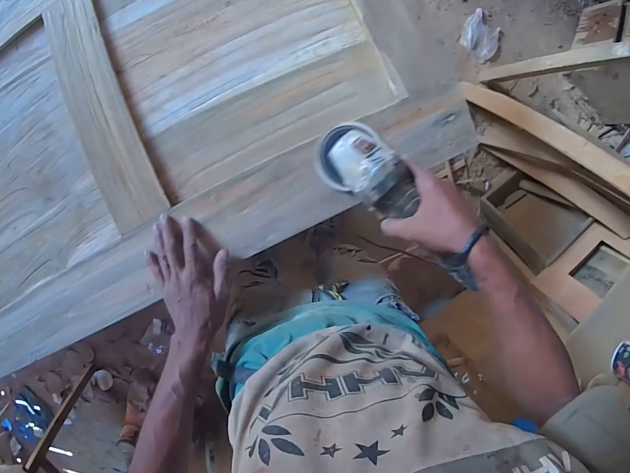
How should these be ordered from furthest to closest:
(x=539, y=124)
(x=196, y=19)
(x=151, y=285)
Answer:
(x=539, y=124) > (x=151, y=285) > (x=196, y=19)

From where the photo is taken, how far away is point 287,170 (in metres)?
0.509

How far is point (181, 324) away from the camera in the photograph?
45.6 cm

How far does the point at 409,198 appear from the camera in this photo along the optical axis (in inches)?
16.56

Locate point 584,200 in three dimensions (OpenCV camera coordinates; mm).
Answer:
(1195, -139, 1283)

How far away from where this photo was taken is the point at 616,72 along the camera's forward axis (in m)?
1.152

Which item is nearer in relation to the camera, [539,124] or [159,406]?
[159,406]

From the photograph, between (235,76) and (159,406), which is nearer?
(159,406)

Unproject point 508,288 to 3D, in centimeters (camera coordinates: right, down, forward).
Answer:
(21.3, 6.1, 35.8)

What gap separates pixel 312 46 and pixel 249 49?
3.63 inches

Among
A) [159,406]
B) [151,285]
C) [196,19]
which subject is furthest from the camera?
[151,285]

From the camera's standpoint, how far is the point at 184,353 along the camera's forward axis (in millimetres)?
433

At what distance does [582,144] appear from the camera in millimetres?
963

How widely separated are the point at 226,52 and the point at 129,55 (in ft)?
0.489

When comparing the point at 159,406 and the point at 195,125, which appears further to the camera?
the point at 195,125

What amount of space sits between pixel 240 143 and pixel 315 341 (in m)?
0.292

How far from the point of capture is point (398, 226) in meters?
0.424

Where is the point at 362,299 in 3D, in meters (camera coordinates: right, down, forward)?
(0.079, 0.107, 0.601)

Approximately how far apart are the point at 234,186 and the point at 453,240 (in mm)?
301

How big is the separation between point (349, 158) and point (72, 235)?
0.438 meters

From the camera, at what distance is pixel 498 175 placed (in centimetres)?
155.8

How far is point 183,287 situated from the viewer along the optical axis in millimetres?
460

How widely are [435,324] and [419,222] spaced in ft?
4.203
